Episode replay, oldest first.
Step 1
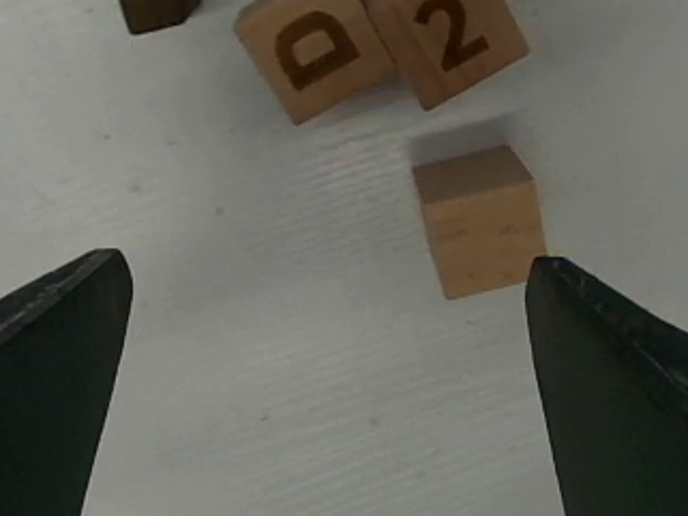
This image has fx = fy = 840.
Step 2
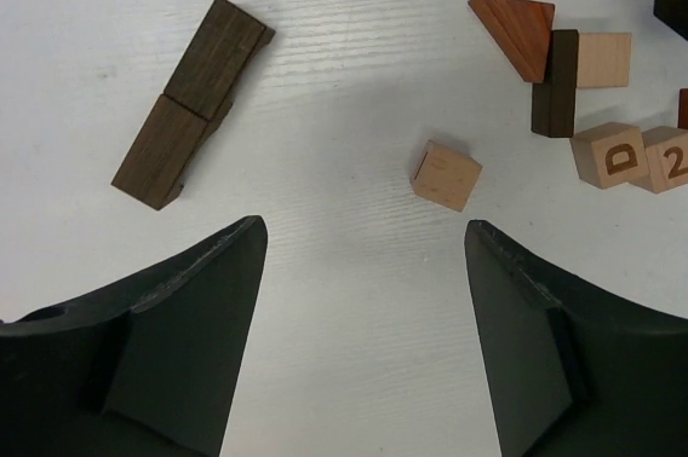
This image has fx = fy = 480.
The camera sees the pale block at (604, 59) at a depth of 25.6 cm.
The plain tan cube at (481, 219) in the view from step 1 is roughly 3.1 cm across.
